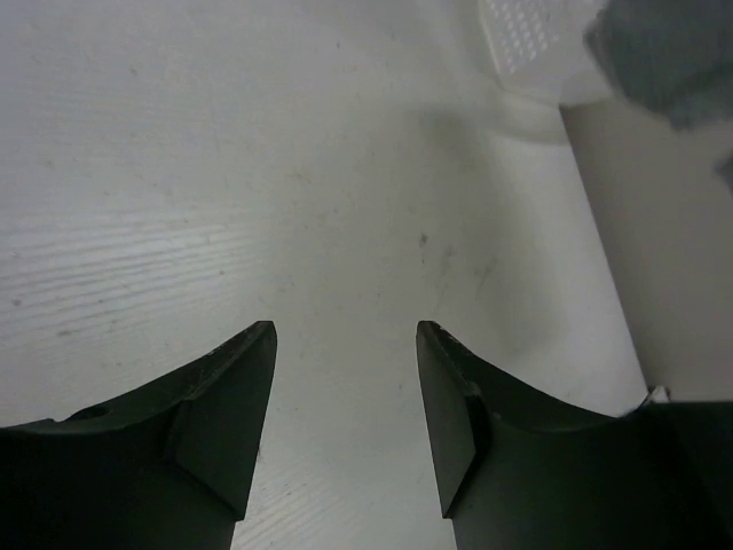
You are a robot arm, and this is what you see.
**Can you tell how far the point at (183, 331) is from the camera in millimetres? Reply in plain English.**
The camera is 212mm from the point at (183, 331).

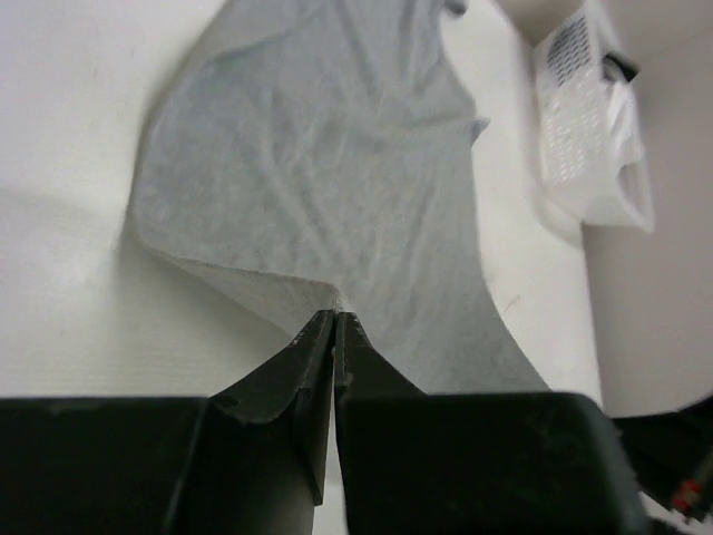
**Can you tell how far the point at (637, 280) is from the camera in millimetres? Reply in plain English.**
The camera is 749mm from the point at (637, 280).

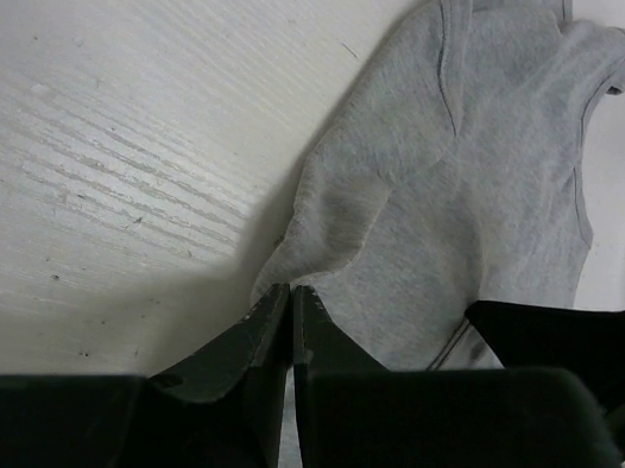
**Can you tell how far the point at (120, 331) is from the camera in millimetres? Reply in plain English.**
The camera is 139mm from the point at (120, 331).

